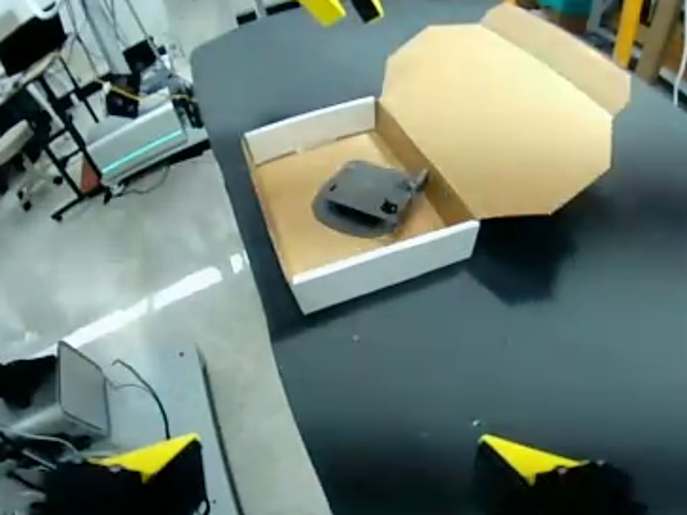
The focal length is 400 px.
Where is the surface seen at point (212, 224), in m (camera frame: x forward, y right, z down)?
(1.456, -0.496, -0.131)

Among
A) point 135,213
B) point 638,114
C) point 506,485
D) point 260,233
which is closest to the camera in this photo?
point 506,485

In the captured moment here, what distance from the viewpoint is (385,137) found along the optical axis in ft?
1.324

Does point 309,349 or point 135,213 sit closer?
point 309,349

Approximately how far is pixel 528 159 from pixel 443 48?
0.166 metres

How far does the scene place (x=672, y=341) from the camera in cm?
24.1

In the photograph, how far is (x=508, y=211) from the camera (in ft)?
0.896

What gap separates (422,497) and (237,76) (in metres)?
0.606

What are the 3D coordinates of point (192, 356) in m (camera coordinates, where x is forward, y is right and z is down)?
(1.020, -0.420, 0.271)

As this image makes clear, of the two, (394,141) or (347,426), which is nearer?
(347,426)

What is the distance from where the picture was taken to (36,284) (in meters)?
1.425

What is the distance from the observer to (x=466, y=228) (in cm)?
28.0

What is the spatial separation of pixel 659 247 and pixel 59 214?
2234 millimetres

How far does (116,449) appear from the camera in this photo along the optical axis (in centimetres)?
85.5

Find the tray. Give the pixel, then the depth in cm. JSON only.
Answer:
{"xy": [383, 267], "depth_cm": 28.2}

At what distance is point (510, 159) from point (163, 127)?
5.345 ft

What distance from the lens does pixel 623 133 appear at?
0.406 m

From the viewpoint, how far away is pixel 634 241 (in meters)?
0.305
